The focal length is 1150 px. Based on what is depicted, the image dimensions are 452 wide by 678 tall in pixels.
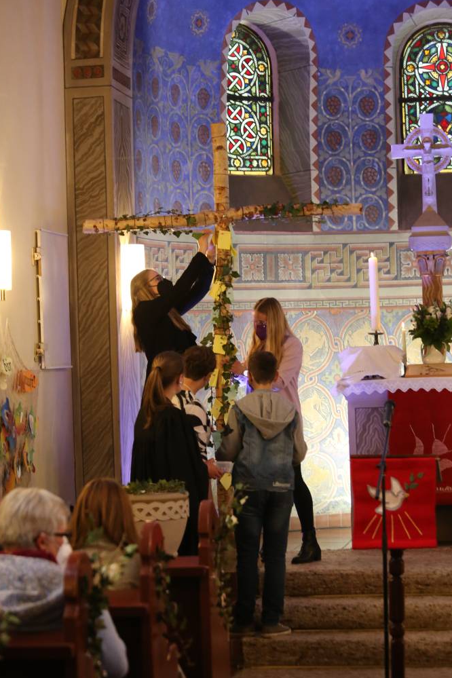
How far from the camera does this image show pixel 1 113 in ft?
22.0

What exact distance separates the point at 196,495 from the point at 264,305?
1437 mm

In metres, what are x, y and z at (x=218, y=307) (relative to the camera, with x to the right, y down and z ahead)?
(-0.04, -0.18, 6.61)

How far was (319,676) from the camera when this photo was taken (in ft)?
19.7

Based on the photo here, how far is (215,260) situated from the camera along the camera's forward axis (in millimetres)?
6954

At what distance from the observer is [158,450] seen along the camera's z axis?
18.9ft

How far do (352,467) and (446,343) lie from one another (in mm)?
1514

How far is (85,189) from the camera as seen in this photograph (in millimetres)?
8027

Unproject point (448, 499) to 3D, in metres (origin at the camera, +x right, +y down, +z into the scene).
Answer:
(1.43, 1.03, 7.36)

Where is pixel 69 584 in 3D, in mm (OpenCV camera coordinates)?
(-441, 692, 3242)

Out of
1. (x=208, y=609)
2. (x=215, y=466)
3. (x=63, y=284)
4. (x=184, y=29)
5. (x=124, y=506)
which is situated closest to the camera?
(x=124, y=506)

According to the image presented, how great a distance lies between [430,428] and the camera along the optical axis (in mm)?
7517

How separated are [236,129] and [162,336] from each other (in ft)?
13.9

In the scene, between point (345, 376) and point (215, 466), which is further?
point (345, 376)

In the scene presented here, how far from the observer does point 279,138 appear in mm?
10674

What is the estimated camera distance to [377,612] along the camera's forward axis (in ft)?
21.2

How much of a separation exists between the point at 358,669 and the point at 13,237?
3.16 metres

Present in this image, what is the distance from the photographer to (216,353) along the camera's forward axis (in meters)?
6.62

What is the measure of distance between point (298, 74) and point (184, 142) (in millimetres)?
1509

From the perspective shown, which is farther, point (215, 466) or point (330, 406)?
point (330, 406)

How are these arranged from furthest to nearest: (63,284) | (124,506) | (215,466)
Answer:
(63,284) → (215,466) → (124,506)

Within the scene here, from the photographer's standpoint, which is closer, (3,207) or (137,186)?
(3,207)

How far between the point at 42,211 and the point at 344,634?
327 centimetres
